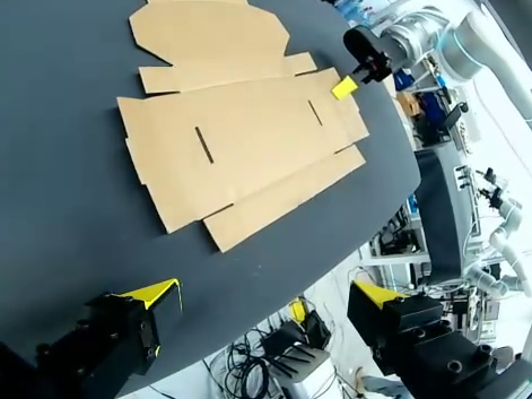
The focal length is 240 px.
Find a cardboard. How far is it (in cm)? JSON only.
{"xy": [235, 223], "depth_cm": 24.0}
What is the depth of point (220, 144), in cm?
24.9
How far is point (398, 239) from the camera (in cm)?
170.7
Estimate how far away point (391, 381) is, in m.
1.177
